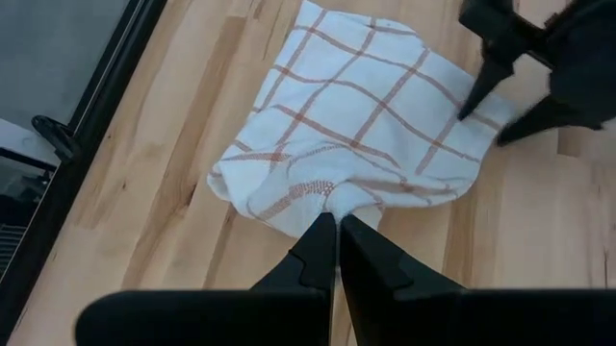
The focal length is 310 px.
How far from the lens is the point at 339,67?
0.33m

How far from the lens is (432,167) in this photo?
0.29 meters

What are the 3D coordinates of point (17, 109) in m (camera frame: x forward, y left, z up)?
(1.444, 1.370, 0.317)

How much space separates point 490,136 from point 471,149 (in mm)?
26

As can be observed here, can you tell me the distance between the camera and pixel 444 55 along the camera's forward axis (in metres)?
0.35

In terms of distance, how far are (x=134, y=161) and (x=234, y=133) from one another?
12.5 centimetres

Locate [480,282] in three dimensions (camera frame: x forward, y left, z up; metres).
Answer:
(0.277, -0.152, -0.094)

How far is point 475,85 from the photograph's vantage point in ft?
0.92

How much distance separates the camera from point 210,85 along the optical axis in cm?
38.7

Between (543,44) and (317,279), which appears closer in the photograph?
(317,279)

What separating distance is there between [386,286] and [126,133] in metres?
0.41

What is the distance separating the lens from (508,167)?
30.5 centimetres

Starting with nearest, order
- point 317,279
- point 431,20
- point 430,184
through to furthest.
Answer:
1. point 317,279
2. point 430,184
3. point 431,20

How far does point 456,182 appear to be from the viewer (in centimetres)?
29.2

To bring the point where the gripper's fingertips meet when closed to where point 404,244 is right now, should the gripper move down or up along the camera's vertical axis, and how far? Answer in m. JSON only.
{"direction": "down", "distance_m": 0.046}

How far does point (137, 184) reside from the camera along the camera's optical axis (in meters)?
0.36

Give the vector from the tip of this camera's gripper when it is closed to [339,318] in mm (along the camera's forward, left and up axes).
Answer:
(173, -16, -110)

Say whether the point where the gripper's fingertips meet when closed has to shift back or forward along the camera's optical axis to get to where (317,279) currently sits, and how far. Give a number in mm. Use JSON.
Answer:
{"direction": "back", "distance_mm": 48}

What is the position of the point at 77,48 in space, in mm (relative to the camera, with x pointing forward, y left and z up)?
(1517, 1147, 632)

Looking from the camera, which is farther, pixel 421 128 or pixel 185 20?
pixel 185 20

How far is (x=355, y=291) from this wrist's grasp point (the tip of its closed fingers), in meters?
0.03

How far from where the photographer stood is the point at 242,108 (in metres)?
0.37

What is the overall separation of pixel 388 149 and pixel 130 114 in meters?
0.32

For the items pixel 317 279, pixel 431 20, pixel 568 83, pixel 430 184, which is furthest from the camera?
pixel 431 20

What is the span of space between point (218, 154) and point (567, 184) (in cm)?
35.6

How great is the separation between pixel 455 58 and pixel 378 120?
5.38 inches
